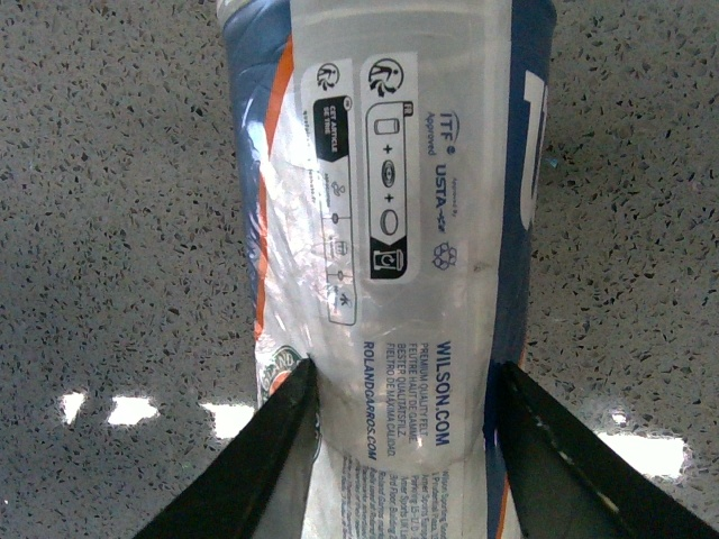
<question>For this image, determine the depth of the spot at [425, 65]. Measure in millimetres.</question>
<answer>69</answer>
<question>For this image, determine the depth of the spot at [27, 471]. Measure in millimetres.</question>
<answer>198</answer>
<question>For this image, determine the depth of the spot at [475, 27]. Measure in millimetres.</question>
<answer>69</answer>
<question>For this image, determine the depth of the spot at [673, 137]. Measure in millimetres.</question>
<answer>127</answer>
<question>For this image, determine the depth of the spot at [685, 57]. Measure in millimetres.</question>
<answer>123</answer>
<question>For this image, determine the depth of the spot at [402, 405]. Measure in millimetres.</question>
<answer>84</answer>
